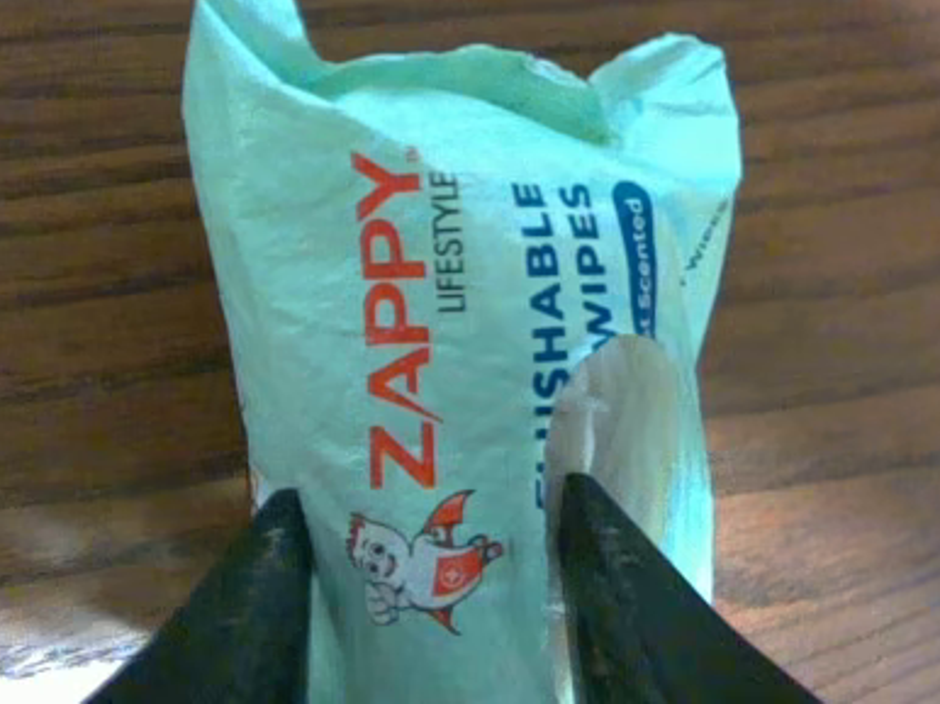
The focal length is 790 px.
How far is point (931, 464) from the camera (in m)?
0.14
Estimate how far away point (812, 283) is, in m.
0.13
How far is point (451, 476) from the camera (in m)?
0.09
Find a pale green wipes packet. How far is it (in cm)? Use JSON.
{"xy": [468, 200], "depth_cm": 8.5}
